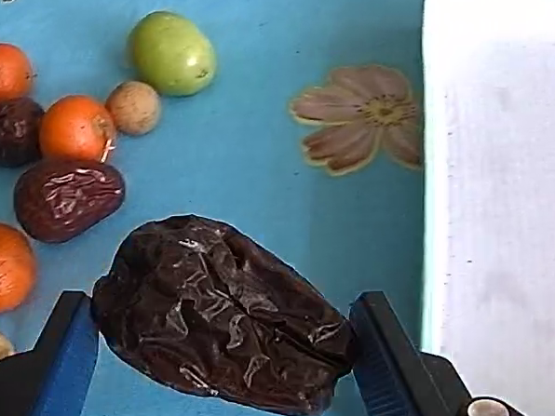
Would a depth camera at this viewpoint give the wrinkled dark-brown date-like fruit located at (197, 305) a greater depth reading than the wrinkled dark brown date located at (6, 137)? -> no
If a radar at the camera scanned the scene, which of the wrinkled dark-brown date-like fruit located at (197, 305) or the wrinkled dark brown date would give the shorter echo delay? -> the wrinkled dark-brown date-like fruit
Reading this image like a line of English text, which would you reach first, the wrinkled dark brown date or the wrinkled dark-brown date-like fruit located at (197, 305)? -> the wrinkled dark brown date
If I tell a helper to swap the wrinkled dark-brown date-like fruit located at (197, 305) with the wrinkled dark brown date, in which direction would they carry the wrinkled dark brown date across the image, right or left? -> right
Which side of the photo, top or bottom, should a crop start from so that the wrinkled dark-brown date-like fruit located at (197, 305) disappears before the wrinkled dark brown date? -> bottom
